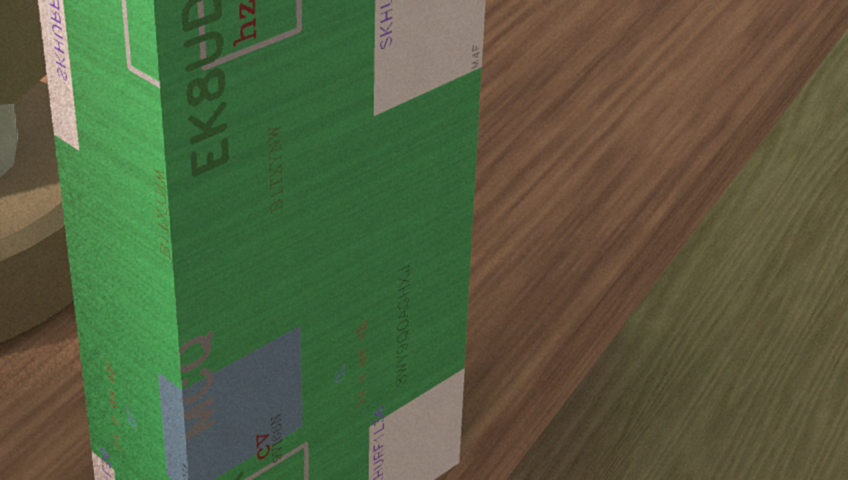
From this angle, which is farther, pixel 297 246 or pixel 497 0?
pixel 497 0

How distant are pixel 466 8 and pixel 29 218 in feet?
0.56

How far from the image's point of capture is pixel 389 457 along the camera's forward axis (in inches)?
15.47

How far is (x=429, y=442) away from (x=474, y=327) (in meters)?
0.07

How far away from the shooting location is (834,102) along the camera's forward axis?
2.50 meters

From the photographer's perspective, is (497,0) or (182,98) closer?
(182,98)

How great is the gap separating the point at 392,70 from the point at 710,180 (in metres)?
0.26

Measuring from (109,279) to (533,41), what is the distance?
329 millimetres

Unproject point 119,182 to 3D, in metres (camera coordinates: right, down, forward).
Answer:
(-0.060, -0.011, 0.310)

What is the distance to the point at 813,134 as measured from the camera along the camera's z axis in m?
2.41

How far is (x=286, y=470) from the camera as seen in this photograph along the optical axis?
1.193 feet

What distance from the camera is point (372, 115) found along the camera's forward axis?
332mm

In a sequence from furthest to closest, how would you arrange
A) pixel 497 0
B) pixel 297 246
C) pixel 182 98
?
1. pixel 497 0
2. pixel 297 246
3. pixel 182 98

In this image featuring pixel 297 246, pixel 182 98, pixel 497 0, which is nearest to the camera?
pixel 182 98

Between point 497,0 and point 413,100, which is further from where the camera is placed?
point 497,0

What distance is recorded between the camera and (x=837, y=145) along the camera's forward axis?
2.38m

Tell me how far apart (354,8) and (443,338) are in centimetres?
10.4

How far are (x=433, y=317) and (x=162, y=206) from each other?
3.88 inches

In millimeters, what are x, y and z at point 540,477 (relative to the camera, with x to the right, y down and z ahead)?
(130, 266, 1753)

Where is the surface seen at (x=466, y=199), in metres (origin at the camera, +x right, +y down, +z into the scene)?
(0.010, -0.010, 0.370)

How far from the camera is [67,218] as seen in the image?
0.33 m

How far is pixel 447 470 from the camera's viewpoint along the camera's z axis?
1.365ft

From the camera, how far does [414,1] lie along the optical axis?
326 mm
